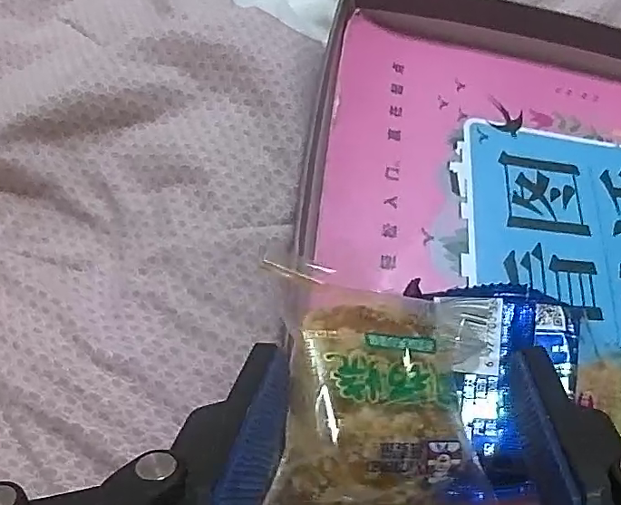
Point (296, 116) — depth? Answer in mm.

About 215 mm.

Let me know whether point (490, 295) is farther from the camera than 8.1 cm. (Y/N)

Y

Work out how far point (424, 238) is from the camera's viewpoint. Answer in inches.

It's 8.0 in away.

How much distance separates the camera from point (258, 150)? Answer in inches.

Around 8.3 in.

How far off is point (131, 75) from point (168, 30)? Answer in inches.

1.1 in or so.

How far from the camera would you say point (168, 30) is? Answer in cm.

I'd say 22.3 cm.

